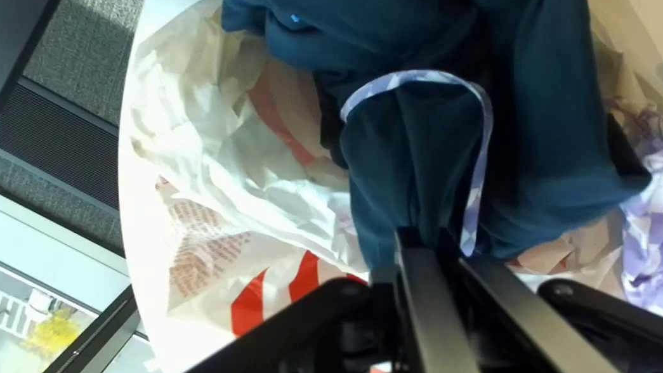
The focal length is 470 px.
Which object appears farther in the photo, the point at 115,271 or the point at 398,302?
the point at 115,271

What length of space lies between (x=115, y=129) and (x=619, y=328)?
4.261 feet

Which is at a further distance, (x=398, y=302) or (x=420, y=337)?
(x=398, y=302)

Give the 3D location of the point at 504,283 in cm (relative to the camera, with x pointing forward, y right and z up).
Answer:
(11.8, 4.4, -2.5)

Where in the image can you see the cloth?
(369,32)

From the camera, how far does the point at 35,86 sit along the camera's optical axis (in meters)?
1.208

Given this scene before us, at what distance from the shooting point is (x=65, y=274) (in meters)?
1.395

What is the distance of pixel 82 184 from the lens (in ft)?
4.261

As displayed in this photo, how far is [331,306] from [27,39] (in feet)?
1.302

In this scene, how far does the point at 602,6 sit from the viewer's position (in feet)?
1.025

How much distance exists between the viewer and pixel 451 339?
92 mm

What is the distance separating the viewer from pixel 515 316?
0.330 feet

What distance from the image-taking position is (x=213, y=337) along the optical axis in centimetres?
45.7

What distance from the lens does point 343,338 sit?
0.114 meters

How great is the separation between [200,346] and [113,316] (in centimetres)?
92.6

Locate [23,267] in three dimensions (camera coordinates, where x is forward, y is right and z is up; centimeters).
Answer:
(139.7, -91.6, -24.1)

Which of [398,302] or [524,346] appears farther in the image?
[398,302]

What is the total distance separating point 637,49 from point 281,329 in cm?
33.2
